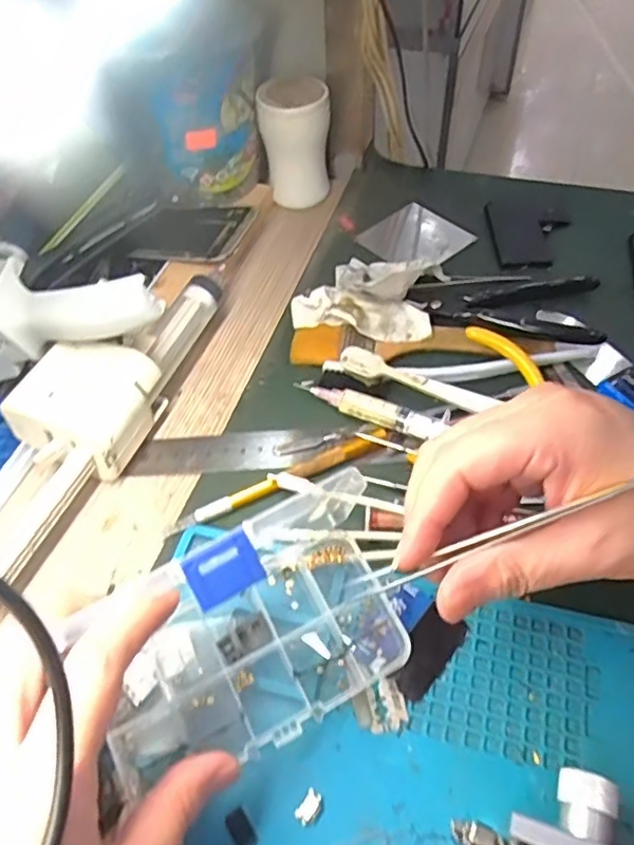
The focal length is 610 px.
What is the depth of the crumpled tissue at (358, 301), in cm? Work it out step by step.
Endpoints: (290, 313), (429, 317)
Physical size ≈ 9.4 cm
Apparent size = sqrt((429 - 290)^2 + (317 - 313)^2) = 139 px
Depth = focal length * physical size / apparent size = 610 * 9.4 / 139 = 41.3 cm
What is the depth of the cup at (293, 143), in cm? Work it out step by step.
Endpoints: (292, 78), (299, 209)
Physical size ≈ 10.4 cm
Apparent size = sqrt((299 - 292)^2 + (209 - 78)^2) = 131 px
Depth = focal length * physical size / apparent size = 610 * 10.4 / 131 = 48.4 cm
